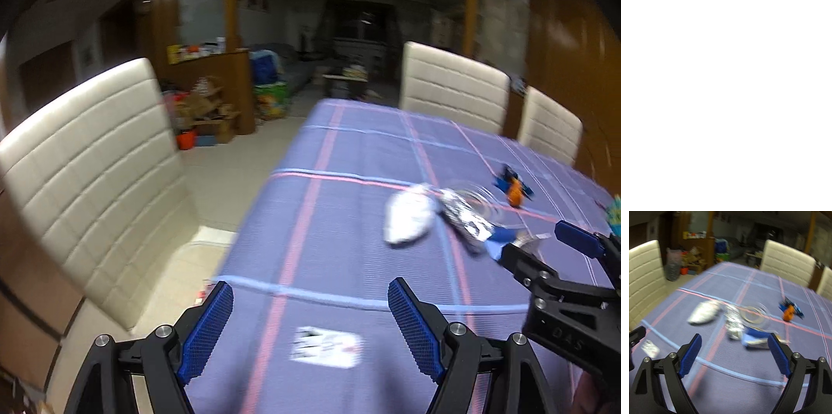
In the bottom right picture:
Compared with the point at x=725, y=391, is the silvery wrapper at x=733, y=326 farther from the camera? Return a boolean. true
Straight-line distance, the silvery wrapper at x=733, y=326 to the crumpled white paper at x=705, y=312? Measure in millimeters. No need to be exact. The crumpled white paper at x=705, y=312 lies at a distance from the silvery wrapper at x=733, y=326 of about 67 millimeters.
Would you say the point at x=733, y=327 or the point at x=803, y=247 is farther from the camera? Of the point at x=733, y=327 and the point at x=803, y=247, the one farther from the camera is the point at x=803, y=247.
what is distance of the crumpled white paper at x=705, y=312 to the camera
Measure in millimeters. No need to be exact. Relative to the camera, the crumpled white paper at x=705, y=312 sits at a depth of 210 millimeters.
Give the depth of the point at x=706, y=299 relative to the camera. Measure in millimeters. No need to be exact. The point at x=706, y=299 lies at roughly 278 millimeters from the camera.
